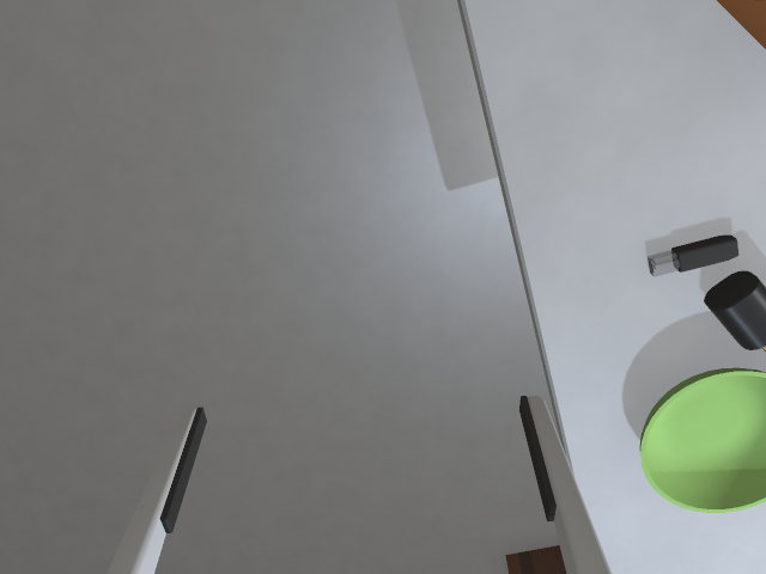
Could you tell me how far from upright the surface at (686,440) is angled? 90°
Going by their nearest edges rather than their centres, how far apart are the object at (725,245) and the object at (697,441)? 65 millimetres
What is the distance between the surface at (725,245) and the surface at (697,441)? 145 millimetres
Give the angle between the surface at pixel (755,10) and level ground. 90°
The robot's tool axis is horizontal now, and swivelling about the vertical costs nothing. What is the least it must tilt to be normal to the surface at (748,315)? 89°
